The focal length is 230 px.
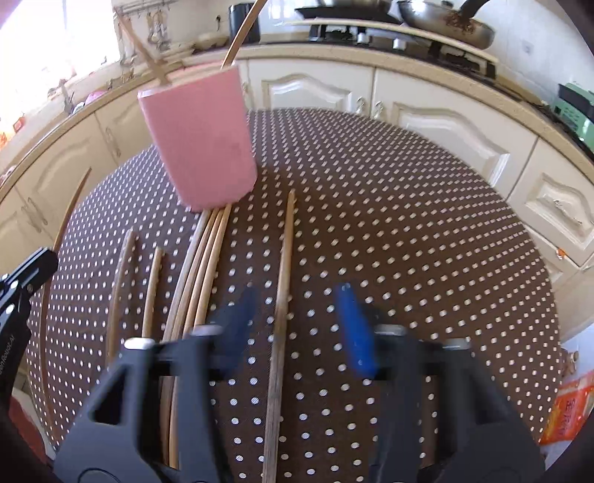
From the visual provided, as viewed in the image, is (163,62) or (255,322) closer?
(255,322)

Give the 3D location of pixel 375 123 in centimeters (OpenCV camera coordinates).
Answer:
(10.9, -14.8, 28.9)

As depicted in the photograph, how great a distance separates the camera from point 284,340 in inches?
4.61

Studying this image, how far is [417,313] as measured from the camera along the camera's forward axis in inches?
4.79

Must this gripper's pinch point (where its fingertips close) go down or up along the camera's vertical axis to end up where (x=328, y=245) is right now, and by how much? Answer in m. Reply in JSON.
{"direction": "up", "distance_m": 0.025}

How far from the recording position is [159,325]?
0.121m

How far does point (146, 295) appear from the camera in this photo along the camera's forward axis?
134mm

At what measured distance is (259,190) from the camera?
20.0 cm

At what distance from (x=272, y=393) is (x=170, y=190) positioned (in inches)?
8.12

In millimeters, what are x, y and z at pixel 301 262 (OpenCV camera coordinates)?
(2, 23, 151)

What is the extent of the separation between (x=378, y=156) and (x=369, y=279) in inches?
5.96

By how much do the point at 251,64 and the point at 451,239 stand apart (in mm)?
717

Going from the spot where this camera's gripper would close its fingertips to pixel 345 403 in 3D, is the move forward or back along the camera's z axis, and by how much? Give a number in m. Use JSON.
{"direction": "back", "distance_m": 0.037}

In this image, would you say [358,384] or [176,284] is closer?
[358,384]

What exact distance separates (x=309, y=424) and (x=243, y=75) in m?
0.828

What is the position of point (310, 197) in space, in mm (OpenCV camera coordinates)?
(11, -27, 192)

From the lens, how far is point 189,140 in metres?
0.137

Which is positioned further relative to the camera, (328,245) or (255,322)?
(328,245)

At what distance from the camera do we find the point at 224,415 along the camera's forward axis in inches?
3.43

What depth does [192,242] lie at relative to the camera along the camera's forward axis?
159mm

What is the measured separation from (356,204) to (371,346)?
0.432 feet

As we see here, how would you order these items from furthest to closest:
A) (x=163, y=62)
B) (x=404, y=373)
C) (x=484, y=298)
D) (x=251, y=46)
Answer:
(x=163, y=62)
(x=251, y=46)
(x=484, y=298)
(x=404, y=373)

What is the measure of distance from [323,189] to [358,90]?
0.421m

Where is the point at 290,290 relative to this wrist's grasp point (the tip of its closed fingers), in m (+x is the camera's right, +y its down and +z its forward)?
(-0.006, 0.002, 0.009)

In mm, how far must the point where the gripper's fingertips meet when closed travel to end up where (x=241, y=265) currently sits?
46

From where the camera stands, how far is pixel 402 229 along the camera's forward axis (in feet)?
0.541

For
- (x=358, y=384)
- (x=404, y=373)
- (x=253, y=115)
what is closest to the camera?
(x=404, y=373)
